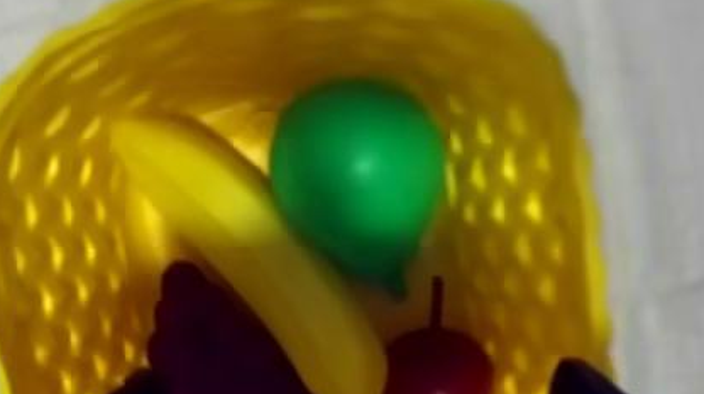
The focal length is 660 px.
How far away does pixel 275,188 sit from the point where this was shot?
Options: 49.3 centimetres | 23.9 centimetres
23.9 centimetres
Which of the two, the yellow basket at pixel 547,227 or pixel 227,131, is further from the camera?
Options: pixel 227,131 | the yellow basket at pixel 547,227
pixel 227,131
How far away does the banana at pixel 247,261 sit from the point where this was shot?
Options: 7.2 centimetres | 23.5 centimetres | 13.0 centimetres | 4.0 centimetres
23.5 centimetres
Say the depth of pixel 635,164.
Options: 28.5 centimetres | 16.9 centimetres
28.5 centimetres
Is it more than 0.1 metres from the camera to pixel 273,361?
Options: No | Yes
Yes
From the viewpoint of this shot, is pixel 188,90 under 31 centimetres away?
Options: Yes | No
Yes
